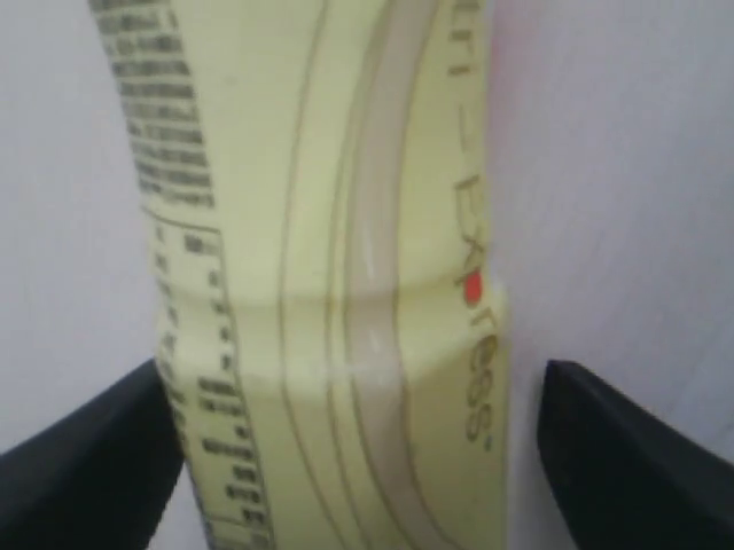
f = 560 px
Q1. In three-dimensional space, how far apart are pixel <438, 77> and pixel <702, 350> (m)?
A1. That's roughly 0.085 m.

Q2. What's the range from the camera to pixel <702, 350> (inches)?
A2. That's 4.5 in.

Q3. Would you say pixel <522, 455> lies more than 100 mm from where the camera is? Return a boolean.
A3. True

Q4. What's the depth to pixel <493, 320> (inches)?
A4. I'd say 3.4 in.

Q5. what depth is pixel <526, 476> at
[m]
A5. Its depth is about 0.140 m.

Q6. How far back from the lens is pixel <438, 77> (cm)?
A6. 7.0 cm.

